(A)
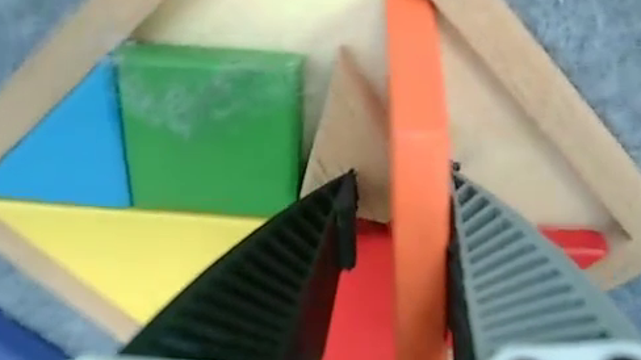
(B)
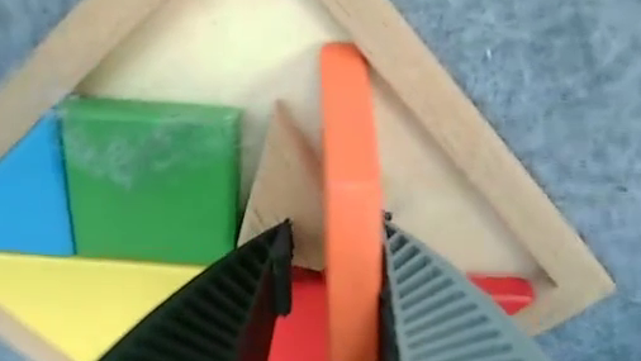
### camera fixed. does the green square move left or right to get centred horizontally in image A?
right

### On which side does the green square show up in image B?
left

